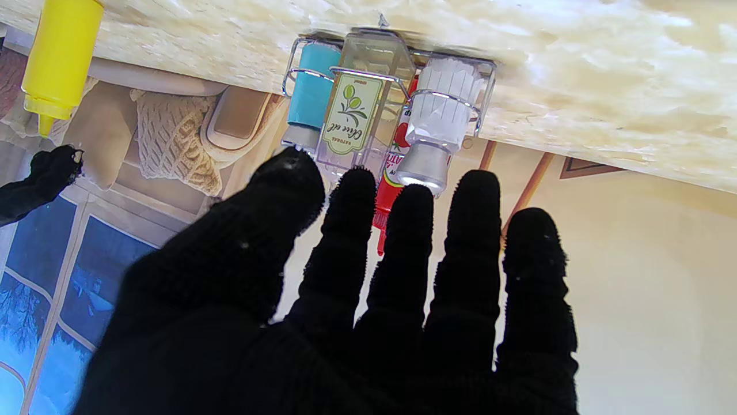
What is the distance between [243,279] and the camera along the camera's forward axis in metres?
0.064

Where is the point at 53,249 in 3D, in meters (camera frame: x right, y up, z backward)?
(-0.611, -0.071, -0.606)

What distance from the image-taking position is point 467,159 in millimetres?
428

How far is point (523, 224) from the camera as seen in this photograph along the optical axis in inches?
4.62

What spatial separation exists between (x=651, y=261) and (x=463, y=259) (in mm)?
348

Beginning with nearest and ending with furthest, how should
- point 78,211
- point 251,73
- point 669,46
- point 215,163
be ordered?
1. point 669,46
2. point 251,73
3. point 215,163
4. point 78,211

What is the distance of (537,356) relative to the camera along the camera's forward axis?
9.9cm

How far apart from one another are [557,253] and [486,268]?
2.5 cm

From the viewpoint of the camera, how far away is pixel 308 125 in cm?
24.5

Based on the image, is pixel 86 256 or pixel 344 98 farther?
pixel 86 256

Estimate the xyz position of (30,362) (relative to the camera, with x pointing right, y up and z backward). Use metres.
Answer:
(-0.646, -0.288, -0.592)

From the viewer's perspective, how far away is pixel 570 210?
37.2 cm

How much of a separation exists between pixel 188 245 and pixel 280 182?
0.026 metres

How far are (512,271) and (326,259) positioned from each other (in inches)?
2.72

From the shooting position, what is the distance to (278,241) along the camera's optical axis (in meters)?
0.071

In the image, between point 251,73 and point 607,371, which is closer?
point 607,371

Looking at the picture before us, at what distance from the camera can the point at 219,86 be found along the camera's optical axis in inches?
21.58

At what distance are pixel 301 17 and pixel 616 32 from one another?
19.0 cm

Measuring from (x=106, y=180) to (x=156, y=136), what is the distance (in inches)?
5.28

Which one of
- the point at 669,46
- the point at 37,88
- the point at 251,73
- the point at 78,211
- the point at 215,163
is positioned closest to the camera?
the point at 669,46

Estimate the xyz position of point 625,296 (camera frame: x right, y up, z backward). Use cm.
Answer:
(28.2, -9.1, -33.8)

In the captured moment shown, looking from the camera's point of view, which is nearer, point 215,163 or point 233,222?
point 233,222

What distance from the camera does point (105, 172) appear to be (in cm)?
58.7
